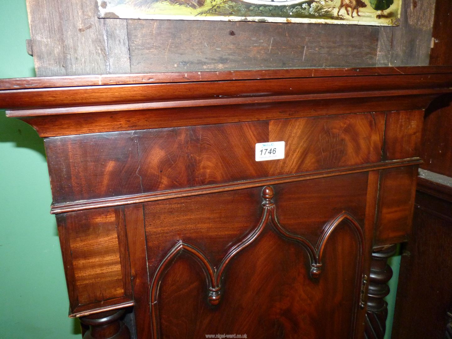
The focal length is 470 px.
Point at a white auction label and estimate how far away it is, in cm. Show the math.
Position in the image: (270, 151)
Endpoints: (255, 153), (284, 148)
Size in pixels = √((284 − 255)² + (153 − 148)²) = 29 px
True size ≈ 3.5 cm
Depth = focal length × true size / size in pixels = 470 × 3.5 / 29 = 56.7 cm
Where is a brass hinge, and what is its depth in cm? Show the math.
Position in the image: (363, 291)
Endpoints: (361, 308), (365, 274)
Size in pixels = √((365 − 361)² + (308 − 274)²) = 34 px
True size ≈ 5.0 cm
Depth = focal length × true size / size in pixels = 470 × 5.0 / 34 = 69.1 cm
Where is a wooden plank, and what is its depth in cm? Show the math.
Position in the image: (246, 45)
Endpoints: (129, 43), (375, 46)
Size in pixels = √((375 − 129)² + (46 − 43)²) = 246 px
True size ≈ 29.4 cm
Depth = focal length × true size / size in pixels = 470 × 29.4 / 246 = 56.2 cm
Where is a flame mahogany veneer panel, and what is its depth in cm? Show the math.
Position in the image: (204, 154)
Endpoints: (50, 170), (380, 136)
Size in pixels = √((380 − 50)² + (170 − 136)²) = 332 px
True size ≈ 38.5 cm
Depth = focal length × true size / size in pixels = 470 × 38.5 / 332 = 54.5 cm
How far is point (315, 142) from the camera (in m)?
0.599
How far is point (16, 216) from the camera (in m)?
0.685
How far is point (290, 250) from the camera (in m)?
0.633
